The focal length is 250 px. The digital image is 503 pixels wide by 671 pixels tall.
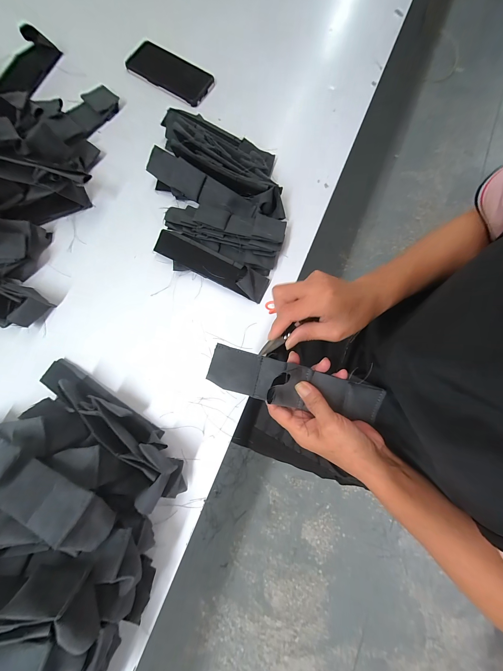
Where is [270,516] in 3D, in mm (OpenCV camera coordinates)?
(86, 798, 1082)

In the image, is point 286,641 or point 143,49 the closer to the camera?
point 143,49

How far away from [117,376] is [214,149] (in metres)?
0.392

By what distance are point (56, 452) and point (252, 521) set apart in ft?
3.427

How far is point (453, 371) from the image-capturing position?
164 mm

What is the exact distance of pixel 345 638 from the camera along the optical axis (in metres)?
1.070

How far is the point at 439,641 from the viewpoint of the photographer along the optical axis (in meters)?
1.113

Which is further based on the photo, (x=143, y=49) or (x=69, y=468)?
(x=143, y=49)

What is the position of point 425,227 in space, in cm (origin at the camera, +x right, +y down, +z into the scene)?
(93.7, -57.9, 131.9)

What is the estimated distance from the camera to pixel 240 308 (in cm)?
41.3

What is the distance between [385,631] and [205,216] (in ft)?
5.889

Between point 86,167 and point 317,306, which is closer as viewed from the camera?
point 317,306

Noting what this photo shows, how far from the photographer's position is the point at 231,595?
3.410 ft

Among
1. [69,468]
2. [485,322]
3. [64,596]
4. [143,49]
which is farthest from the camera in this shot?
[143,49]

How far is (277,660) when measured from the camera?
1034mm

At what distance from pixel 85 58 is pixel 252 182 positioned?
1.643 ft

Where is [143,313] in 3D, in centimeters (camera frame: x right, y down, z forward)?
(-17.9, -3.6, 40.7)

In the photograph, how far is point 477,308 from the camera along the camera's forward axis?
6.47 inches

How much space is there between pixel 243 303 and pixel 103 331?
0.234 metres

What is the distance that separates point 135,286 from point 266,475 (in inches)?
39.95

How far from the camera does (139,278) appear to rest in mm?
416

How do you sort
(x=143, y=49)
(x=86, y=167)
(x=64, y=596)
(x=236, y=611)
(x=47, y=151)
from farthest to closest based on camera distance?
(x=236, y=611), (x=143, y=49), (x=86, y=167), (x=47, y=151), (x=64, y=596)

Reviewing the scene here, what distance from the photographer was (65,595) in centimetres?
22.4
